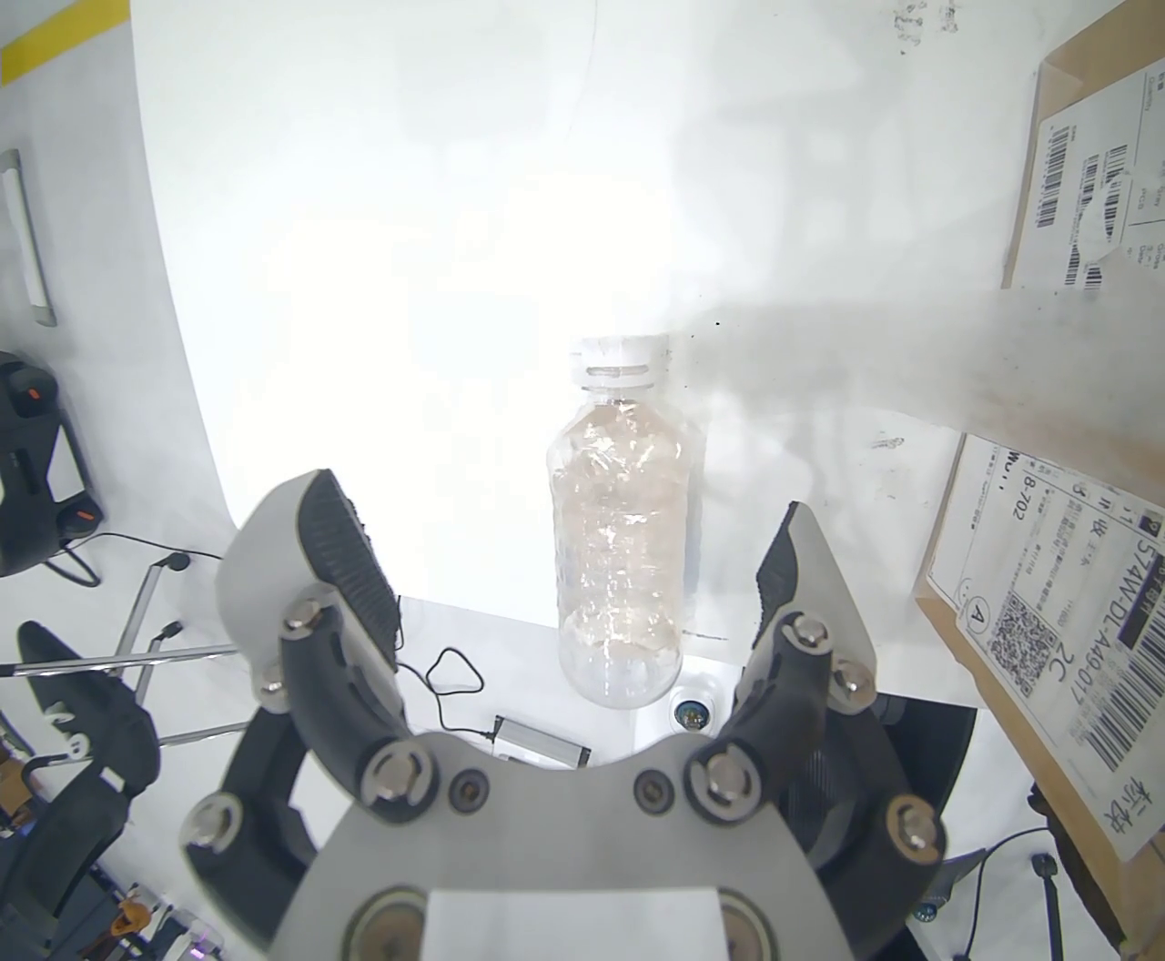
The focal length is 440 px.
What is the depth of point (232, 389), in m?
0.290
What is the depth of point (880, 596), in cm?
22.6
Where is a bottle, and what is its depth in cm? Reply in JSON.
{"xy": [621, 465], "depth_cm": 19.2}
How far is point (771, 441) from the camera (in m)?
0.212
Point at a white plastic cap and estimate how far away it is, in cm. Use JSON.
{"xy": [601, 361], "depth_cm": 17.9}
